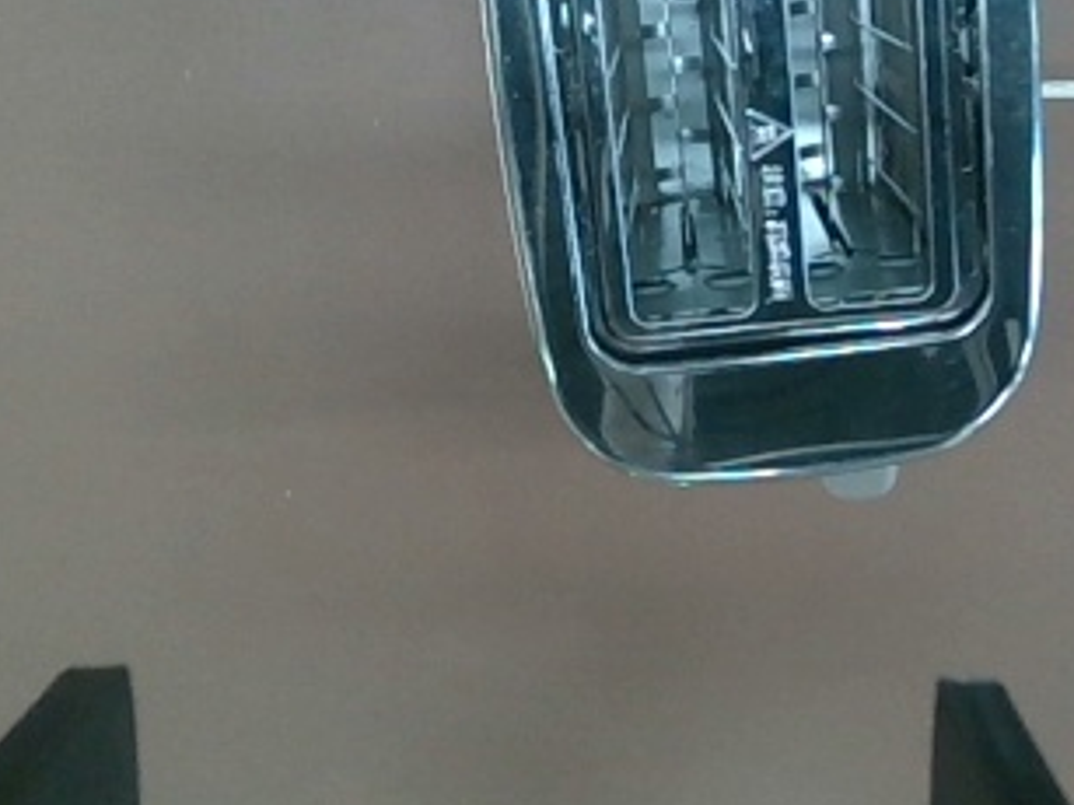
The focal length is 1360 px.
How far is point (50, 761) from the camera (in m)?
0.129
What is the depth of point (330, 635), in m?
0.625
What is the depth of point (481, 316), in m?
0.590
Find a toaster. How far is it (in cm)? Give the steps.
Location: (753, 176)
Edges: (487, 65), (1034, 19)
Apparent span = sqrt((1034 - 487)^2 + (65 - 19)^2) = 549 px
True span ≈ 15.5 cm
Distance from the camera = focal length * true span / apparent span = 1360 * 15.5 / 549 = 38.4 cm
